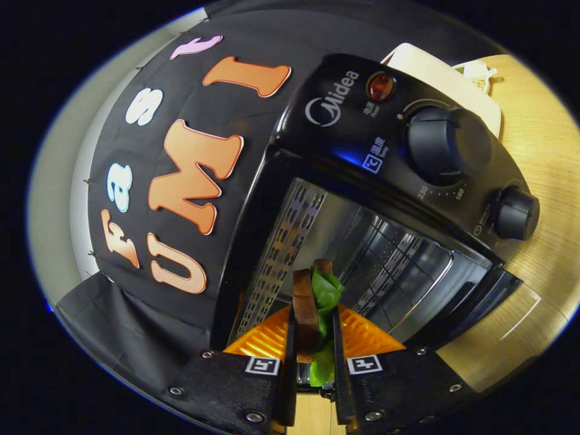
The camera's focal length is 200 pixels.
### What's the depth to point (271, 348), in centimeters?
8.2 cm.

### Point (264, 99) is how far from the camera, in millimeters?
454 mm.

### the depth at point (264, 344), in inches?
3.4 in.

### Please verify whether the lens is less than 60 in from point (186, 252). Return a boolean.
True

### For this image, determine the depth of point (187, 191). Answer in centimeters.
55.5 cm.

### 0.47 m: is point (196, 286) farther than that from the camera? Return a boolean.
True

